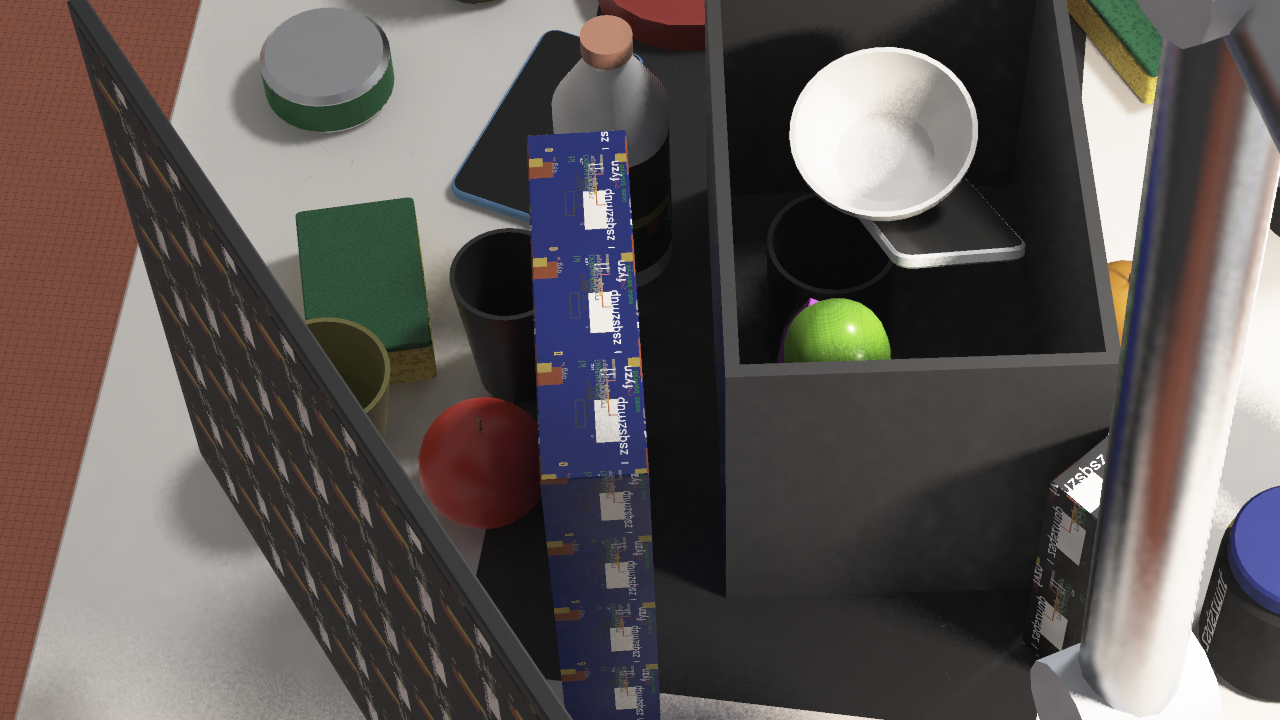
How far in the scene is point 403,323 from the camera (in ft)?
5.219

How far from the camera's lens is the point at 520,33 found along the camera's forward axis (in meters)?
1.777

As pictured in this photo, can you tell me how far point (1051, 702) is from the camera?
125.3 cm

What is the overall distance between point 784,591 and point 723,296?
0.731ft

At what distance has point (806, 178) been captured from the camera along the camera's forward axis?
4.891ft

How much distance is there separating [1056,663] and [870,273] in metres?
0.419

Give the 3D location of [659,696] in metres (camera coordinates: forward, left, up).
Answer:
(1.425, -0.010, -0.180)

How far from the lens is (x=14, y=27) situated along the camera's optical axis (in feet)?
9.038

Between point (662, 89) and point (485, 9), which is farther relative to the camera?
point (485, 9)

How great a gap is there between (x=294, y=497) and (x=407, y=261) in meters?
0.428

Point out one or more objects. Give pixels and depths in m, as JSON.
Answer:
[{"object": "bowl", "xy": [883, 133], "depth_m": 1.533}, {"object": "sponge", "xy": [370, 278], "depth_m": 1.611}]

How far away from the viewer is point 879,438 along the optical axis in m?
1.389

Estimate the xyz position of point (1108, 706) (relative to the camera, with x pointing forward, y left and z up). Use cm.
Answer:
(122.2, -21.5, -15.9)

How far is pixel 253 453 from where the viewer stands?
1257mm

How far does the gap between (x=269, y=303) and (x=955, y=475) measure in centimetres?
49.6

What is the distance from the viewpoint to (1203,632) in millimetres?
1480

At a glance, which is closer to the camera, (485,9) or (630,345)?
(630,345)

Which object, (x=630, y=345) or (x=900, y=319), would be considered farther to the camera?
(x=900, y=319)
